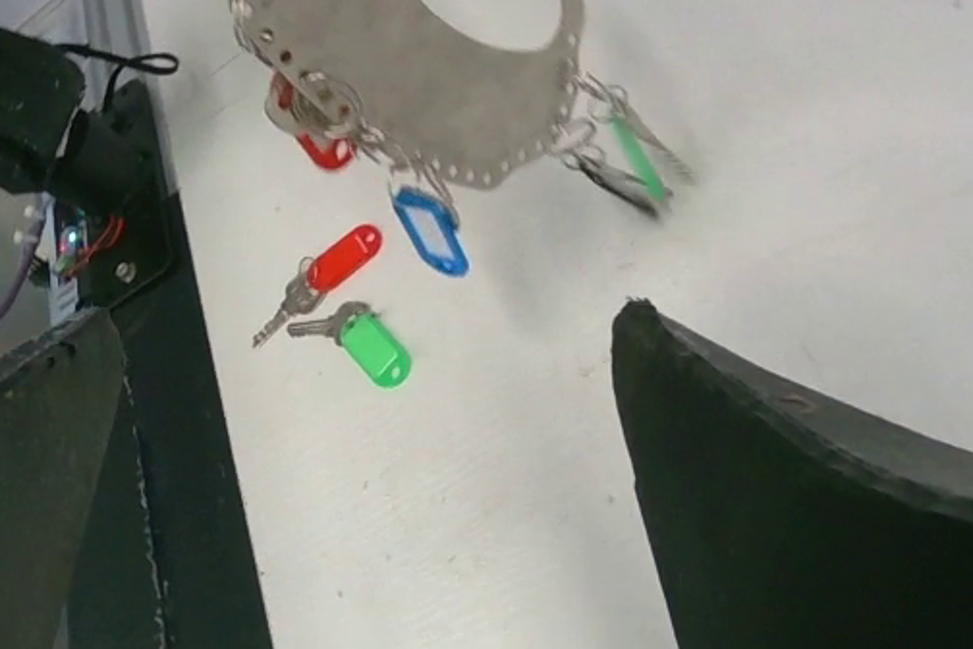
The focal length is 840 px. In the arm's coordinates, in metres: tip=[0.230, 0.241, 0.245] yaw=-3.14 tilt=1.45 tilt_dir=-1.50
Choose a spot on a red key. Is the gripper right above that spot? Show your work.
Red key: pixel (340, 259)
Going straight down, the gripper lands at: (682, 539)
Offset right in the picture: about -0.154 m
Offset up in the picture: about 0.163 m
Picture right, in the arm's axes = (cos(yaw), sin(yaw)) = (cos(-3.14), sin(-3.14)) = (-1.000, -0.002)
Picture up, in the arm's axes = (-sin(yaw), cos(yaw)) = (0.002, -1.000)
Move = offset right * picture right + offset up * picture up = -0.154 * (-1.000, -0.002) + 0.163 * (0.002, -1.000) = (0.154, -0.163) m
New position = tip + move = (0.230, 0.241) + (0.154, -0.163) = (0.384, 0.078) m
Distance to move = sqrt(0.154^2 + (-0.163)^2) = 0.224 m
Lined up (within 0.02 m)? 0.224 >= 0.02, so no
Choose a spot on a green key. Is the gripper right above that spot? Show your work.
Green key: pixel (375, 346)
Going straight down, the gripper lands at: (682, 539)
Offset right in the picture: about -0.133 m
Offset up in the picture: about 0.107 m
Picture right, in the arm's axes = (cos(yaw), sin(yaw)) = (cos(-3.14), sin(-3.14)) = (-1.000, -0.002)
Picture up, in the arm's axes = (-sin(yaw), cos(yaw)) = (0.002, -1.000)
Move = offset right * picture right + offset up * picture up = -0.133 * (-1.000, -0.002) + 0.107 * (0.002, -1.000) = (0.133, -0.107) m
New position = tip + move = (0.230, 0.241) + (0.133, -0.107) = (0.363, 0.134) m
Distance to move = sqrt(0.133^2 + (-0.107)^2) = 0.171 m
Lined up (within 0.02 m)? 0.171 >= 0.02, so no
